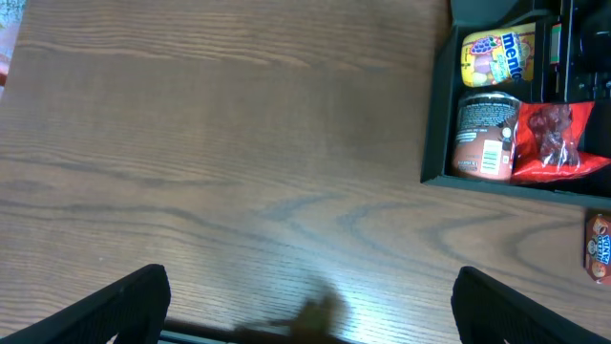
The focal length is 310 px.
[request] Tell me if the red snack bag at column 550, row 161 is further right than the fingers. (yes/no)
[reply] Yes.
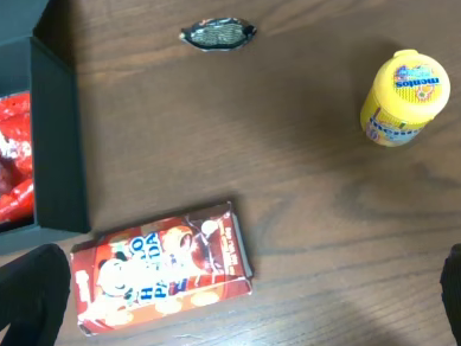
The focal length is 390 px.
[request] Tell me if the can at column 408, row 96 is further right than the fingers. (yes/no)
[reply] Yes.
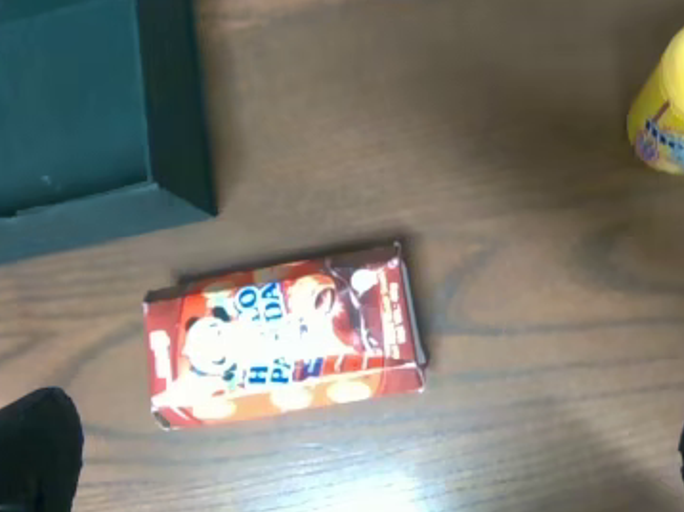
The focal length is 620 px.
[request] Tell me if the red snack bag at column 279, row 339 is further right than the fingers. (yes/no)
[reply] No.
